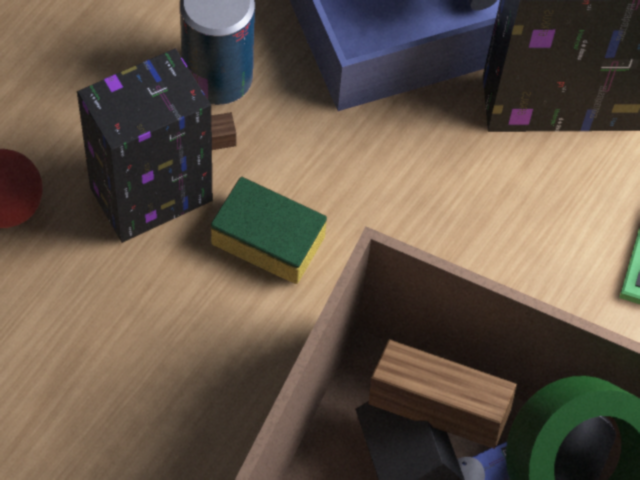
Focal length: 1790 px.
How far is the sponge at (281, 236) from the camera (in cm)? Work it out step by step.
True size ≈ 9.1 cm
Edge pixels: (221, 207), (315, 252)
Size in the image = √((315 − 221)² + (252 − 207)²) = 104 px
Depth = focal length × true size / size in the image = 1790 × 9.1 / 104 = 156.6 cm
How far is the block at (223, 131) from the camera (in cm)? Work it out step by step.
True size ≈ 3.1 cm
Edge pixels: (223, 113), (224, 147)
Size in the image = √((224 − 223)² + (147 − 113)²) = 34 px
Depth = focal length × true size / size in the image = 1790 × 3.1 / 34 = 163.2 cm
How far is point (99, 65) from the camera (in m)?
1.68
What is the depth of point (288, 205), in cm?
157.3
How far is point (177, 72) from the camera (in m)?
1.48
